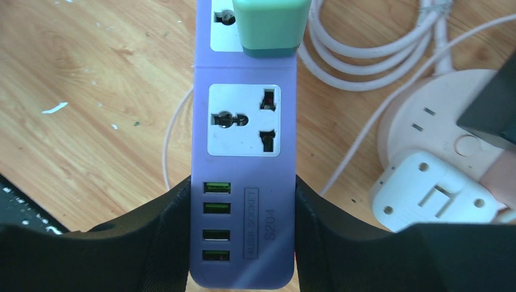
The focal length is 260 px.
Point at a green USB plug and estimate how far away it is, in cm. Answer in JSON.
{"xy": [271, 19], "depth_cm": 9.2}
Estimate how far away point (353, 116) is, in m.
0.21
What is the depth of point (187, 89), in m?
0.24
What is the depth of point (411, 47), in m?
0.19
